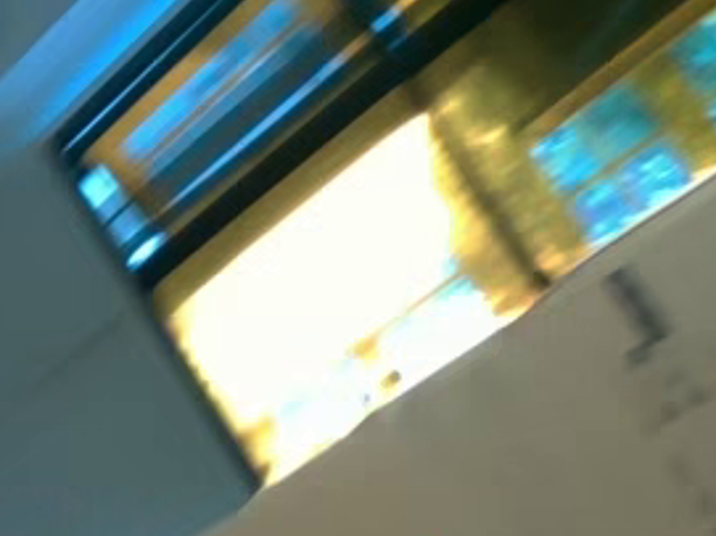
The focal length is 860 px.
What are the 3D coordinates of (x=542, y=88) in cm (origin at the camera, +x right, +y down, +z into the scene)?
(56.0, -54.0, 253.0)

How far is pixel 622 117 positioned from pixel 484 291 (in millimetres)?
689

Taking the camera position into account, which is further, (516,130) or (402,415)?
(516,130)

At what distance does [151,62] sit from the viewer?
3.11 meters

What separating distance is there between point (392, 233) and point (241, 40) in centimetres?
83.3

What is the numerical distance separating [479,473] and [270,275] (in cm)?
236.4

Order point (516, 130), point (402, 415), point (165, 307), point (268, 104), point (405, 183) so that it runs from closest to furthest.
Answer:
point (402, 415), point (516, 130), point (405, 183), point (268, 104), point (165, 307)

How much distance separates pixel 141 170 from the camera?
3.23 metres

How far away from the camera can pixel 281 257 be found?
9.933ft

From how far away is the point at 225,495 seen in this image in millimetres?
3076

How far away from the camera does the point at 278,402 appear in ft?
10.22

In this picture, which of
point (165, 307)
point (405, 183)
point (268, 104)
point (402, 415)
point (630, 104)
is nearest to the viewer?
point (402, 415)

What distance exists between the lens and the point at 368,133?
2.81 m

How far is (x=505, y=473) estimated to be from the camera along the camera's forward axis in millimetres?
722

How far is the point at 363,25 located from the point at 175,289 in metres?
1.19

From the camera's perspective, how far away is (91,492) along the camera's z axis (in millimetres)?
3318

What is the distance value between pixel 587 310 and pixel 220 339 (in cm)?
261.5

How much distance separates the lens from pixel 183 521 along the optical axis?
3160mm

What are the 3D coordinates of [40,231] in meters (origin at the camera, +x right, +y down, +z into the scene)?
(-1.129, -0.133, 3.303)

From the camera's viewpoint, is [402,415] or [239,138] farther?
[239,138]

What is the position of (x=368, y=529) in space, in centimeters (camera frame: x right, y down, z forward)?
(1.2, 24.2, 79.6)

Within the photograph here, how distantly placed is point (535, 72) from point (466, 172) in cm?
37.4

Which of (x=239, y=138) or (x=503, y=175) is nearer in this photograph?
(x=503, y=175)
